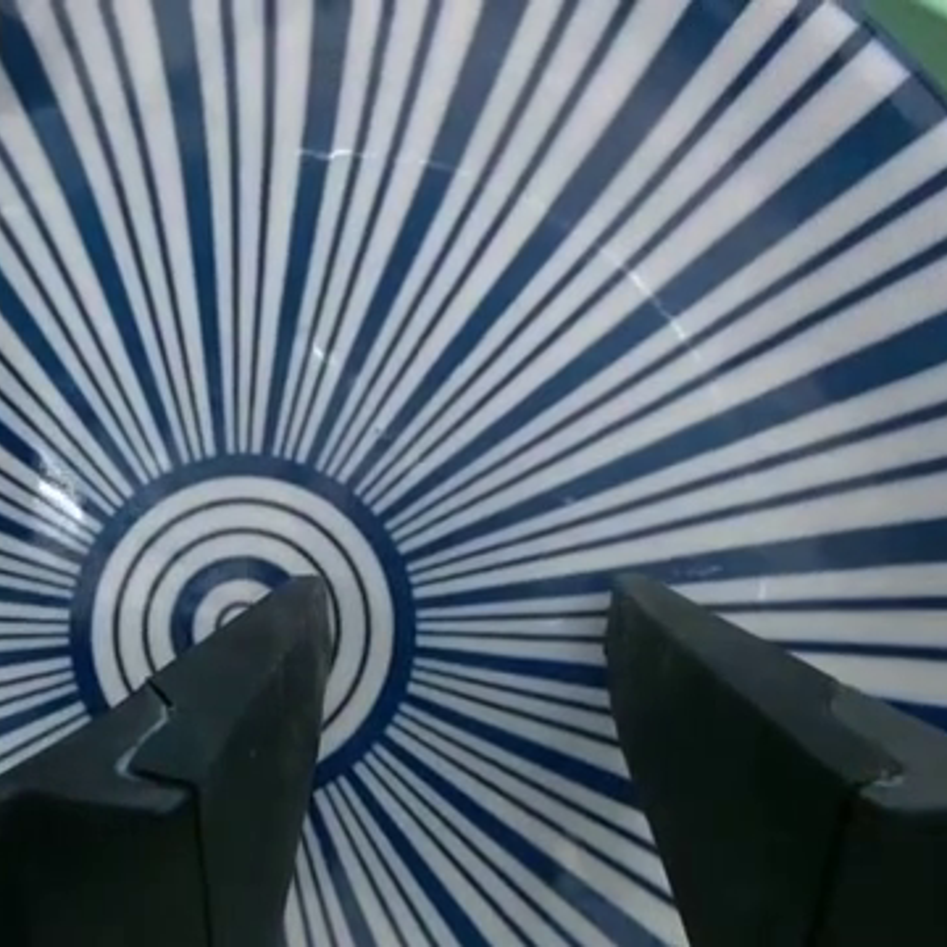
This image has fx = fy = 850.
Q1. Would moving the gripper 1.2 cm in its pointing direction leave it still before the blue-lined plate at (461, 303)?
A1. Yes.

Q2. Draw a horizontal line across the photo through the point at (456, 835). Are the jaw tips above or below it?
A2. Above.

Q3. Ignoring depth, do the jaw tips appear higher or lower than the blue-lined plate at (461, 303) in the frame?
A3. Lower.

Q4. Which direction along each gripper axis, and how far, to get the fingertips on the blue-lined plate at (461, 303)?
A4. 0.3 cm to the left, 3.5 cm up and 2.4 cm forward.

